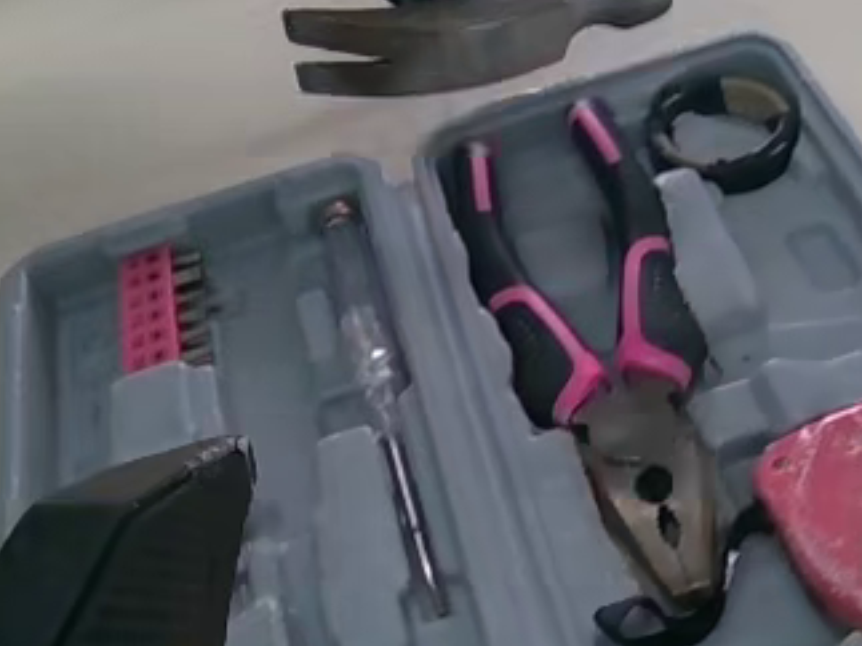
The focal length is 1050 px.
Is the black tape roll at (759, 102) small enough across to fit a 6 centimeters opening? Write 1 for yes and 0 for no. 1
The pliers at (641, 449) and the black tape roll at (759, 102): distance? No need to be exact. Around 13 centimeters.
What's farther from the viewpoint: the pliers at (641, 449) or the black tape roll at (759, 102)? The black tape roll lies farther out.
